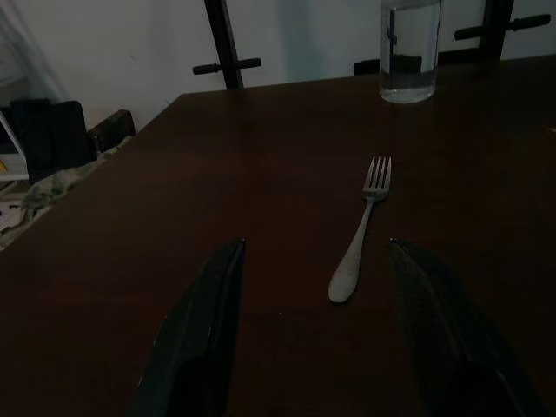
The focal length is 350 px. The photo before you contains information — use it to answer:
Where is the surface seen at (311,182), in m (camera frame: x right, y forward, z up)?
(0.033, 0.356, 0.021)

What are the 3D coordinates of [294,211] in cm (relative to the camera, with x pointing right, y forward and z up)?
(1.4, 31.9, -0.7)

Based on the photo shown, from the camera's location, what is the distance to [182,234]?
321mm

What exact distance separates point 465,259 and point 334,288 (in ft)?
0.303

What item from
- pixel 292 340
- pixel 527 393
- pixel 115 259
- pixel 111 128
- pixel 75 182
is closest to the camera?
pixel 527 393

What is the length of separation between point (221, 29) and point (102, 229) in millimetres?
960

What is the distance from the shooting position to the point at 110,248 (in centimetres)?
31.9

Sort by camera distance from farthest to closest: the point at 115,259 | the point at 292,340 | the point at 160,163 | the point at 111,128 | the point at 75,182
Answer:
the point at 111,128
the point at 75,182
the point at 160,163
the point at 115,259
the point at 292,340

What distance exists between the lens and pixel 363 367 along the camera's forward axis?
0.192 meters

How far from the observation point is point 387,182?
1.065ft

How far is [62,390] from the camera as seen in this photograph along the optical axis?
0.208 meters

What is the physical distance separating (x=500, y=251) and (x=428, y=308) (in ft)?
0.659

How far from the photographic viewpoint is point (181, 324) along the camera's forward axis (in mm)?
72

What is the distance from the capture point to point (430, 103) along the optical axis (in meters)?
0.469

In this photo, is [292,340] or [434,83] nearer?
[292,340]

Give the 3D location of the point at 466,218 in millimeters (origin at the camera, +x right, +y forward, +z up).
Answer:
(145, 274, -12)

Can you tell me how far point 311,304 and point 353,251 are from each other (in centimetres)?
5.3

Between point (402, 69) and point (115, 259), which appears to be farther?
point (402, 69)

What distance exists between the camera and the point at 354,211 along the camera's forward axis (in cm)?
30.3

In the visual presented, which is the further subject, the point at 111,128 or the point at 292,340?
the point at 111,128

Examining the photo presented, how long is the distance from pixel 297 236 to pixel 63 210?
0.898ft

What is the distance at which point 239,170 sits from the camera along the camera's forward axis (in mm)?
404

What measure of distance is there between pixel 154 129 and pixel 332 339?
1.542 feet
